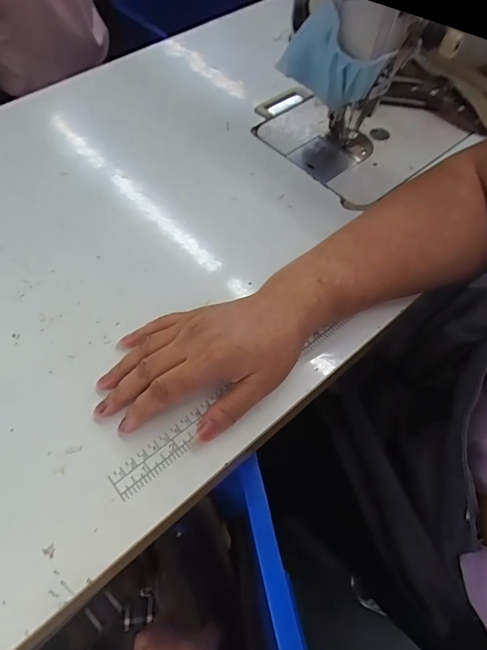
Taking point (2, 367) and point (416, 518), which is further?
point (416, 518)

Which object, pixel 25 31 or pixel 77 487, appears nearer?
pixel 77 487

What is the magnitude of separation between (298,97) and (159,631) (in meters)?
0.622

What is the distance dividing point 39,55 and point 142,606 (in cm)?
104.2

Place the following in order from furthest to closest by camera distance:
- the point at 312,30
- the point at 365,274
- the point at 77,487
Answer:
the point at 312,30 → the point at 365,274 → the point at 77,487

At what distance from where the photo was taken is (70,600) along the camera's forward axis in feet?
0.840

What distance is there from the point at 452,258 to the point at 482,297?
0.773 ft

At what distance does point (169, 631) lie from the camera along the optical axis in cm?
39.1

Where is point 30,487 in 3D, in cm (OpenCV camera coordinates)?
(-15.1, 11.6, 29.0)

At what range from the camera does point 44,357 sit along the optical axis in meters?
0.344

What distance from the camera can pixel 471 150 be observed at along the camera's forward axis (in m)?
0.358

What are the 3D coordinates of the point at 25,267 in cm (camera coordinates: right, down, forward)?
(-20.8, -5.4, 39.4)

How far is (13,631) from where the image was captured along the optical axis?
24.8 cm

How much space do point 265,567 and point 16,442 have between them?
0.722 feet

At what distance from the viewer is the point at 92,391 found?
33.0 centimetres

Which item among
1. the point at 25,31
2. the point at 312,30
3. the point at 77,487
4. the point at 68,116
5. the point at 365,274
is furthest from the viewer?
the point at 25,31

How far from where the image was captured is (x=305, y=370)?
13.24 inches

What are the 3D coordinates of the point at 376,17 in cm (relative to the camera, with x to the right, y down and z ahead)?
(11.0, -25.5, 34.7)

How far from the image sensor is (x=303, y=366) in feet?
1.108

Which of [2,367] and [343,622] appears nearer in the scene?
[2,367]

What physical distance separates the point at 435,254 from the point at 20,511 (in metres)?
0.366

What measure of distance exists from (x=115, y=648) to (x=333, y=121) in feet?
2.047

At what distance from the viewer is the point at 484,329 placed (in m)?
0.520
